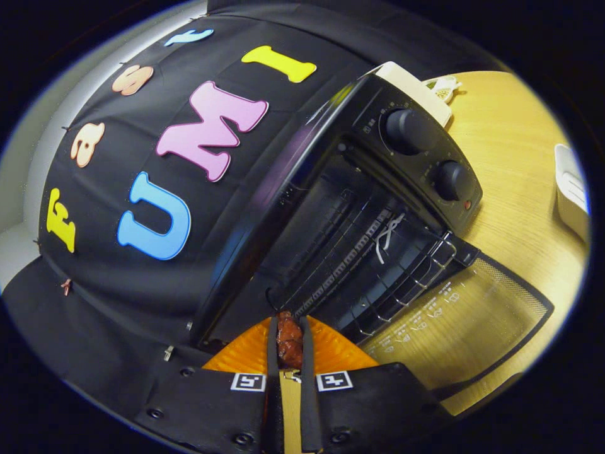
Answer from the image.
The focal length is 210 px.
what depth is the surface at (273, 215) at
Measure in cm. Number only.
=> 11.0
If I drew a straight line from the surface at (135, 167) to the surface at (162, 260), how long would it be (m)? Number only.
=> 0.418
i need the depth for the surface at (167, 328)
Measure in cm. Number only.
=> 63.4
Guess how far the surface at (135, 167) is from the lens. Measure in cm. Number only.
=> 53.4
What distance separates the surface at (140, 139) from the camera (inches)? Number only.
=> 20.0
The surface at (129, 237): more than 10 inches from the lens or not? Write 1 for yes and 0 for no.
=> 1
